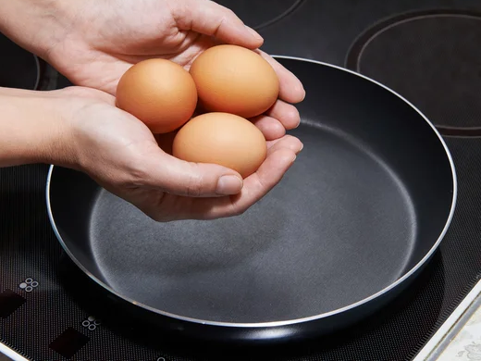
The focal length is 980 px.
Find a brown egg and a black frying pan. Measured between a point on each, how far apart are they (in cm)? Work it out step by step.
Brown egg: at (221, 143), depth: about 60.6 cm
Black frying pan: at (289, 231), depth: about 64.0 cm
Offset in the image plane: about 7.3 cm
Depth offset = 64.0 - 60.6 = 3.4 cm
Total distance = sqrt(offset in the image plane^2 + depth offset^2) = sqrt(7.3^2 + 3.4^2) = 8.1 cm
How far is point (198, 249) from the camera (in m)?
0.633
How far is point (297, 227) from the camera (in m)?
0.643
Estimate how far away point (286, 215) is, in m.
0.653
